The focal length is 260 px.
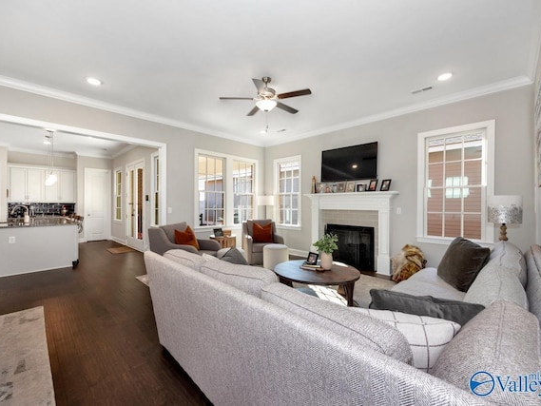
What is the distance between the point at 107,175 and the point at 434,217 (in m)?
8.68

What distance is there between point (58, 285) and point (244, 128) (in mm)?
4163

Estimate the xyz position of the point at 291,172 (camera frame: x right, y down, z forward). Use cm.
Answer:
(50, -74, 626)

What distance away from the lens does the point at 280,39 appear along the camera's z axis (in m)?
2.51

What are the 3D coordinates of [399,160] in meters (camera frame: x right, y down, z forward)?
(2.21, -0.73, 4.46)

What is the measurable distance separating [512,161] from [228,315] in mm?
4232

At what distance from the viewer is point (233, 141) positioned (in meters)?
6.03

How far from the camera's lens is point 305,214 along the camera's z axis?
5.90 metres

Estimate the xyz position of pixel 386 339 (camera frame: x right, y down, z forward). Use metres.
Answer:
(0.34, 0.41, 0.77)

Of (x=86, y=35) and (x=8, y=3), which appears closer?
(x=8, y=3)

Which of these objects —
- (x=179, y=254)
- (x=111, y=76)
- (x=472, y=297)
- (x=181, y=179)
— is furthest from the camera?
(x=181, y=179)

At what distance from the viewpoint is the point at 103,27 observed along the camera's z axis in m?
2.30

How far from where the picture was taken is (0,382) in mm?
1694

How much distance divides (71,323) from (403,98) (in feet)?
16.8

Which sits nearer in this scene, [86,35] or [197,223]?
[86,35]

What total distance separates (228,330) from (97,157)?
846cm

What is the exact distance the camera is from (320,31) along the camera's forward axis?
2421 millimetres

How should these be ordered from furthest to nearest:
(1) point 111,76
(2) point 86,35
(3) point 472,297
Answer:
1. (1) point 111,76
2. (2) point 86,35
3. (3) point 472,297

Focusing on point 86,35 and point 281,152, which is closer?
point 86,35

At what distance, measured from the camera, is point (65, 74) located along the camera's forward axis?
3110mm

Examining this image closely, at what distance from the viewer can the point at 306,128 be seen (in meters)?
5.51

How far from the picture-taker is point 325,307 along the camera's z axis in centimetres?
98

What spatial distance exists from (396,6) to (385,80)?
135 centimetres
